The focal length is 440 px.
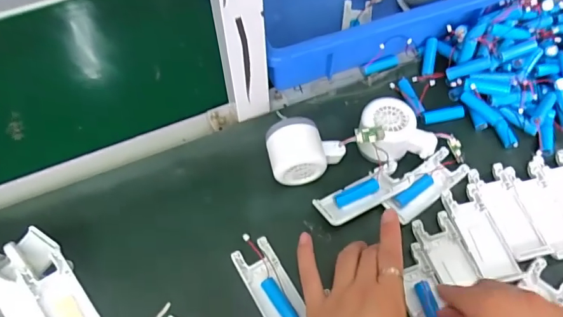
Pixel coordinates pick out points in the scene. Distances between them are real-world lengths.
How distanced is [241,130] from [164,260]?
17.7 cm

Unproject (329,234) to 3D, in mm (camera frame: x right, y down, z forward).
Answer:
(50, 80, 460)

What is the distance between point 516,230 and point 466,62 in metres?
0.206

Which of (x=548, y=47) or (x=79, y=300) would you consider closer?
(x=79, y=300)

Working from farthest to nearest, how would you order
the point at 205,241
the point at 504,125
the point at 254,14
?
the point at 504,125 → the point at 205,241 → the point at 254,14

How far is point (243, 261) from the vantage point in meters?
0.434

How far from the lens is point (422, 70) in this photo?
1.863 feet

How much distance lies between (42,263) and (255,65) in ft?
0.943

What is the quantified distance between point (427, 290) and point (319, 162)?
0.162m

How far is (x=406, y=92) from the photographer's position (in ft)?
1.748

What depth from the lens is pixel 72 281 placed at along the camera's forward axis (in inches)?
16.62

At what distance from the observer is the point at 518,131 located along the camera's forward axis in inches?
20.28

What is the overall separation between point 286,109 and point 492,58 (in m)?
0.254

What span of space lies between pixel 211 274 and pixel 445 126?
1.054 feet

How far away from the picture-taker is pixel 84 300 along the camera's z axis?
419mm

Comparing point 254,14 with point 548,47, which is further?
point 548,47

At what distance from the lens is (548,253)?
0.434 metres

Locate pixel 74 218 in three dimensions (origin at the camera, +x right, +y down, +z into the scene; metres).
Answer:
(-0.216, 0.062, 0.457)

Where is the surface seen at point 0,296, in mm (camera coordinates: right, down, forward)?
(-259, 128, 405)

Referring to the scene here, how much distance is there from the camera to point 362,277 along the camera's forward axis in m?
0.368

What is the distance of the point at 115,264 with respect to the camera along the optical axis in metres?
0.435

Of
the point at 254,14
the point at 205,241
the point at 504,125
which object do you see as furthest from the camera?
the point at 504,125

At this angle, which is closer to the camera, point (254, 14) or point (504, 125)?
point (254, 14)
